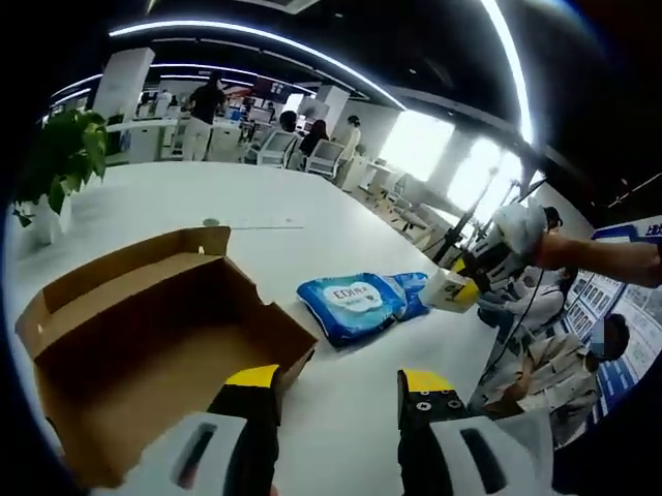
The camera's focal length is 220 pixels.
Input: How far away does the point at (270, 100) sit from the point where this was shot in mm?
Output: 2195mm
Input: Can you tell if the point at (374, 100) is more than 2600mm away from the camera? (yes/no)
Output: Yes
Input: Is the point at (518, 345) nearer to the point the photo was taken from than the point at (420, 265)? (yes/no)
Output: No
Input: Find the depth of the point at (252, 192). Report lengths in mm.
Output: 640mm
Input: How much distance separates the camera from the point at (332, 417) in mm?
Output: 219mm
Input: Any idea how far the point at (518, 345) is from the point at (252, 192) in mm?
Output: 1847mm
